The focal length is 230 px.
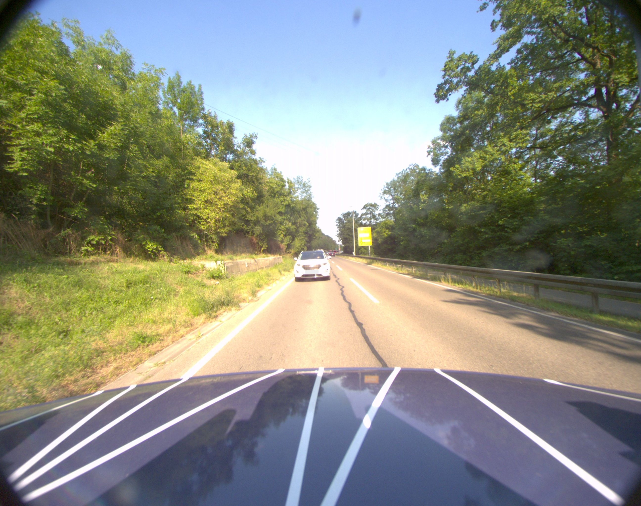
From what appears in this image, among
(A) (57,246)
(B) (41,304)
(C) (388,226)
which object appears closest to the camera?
(B) (41,304)

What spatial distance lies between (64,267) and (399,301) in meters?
9.67

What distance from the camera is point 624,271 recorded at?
688cm

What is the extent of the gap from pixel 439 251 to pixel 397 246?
547 inches

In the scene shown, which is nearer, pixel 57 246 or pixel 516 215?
pixel 57 246

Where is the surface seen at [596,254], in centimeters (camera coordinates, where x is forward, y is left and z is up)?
(776, -947, 3)

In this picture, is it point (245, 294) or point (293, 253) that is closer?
point (245, 294)

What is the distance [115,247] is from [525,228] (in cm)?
1671

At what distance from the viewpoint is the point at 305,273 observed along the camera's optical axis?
11.4 m

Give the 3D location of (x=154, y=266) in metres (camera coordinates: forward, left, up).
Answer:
(8.96, 6.66, -0.42)

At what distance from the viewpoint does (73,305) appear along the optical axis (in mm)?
4765

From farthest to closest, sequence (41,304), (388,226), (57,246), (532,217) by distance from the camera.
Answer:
1. (388,226)
2. (532,217)
3. (57,246)
4. (41,304)

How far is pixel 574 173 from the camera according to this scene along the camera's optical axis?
327 inches

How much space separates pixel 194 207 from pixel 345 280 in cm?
1024

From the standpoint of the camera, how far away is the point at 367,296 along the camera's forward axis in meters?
8.20

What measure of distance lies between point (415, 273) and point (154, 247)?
13.9 metres

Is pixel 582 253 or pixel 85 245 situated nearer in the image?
pixel 85 245

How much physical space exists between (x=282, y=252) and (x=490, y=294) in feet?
85.2

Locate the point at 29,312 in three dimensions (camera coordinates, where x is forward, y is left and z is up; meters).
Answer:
(4.04, 5.24, -1.02)

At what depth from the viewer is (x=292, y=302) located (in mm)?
7723

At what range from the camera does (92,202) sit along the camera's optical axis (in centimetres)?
876

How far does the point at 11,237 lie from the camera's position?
5759 mm

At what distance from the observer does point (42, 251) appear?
664 cm
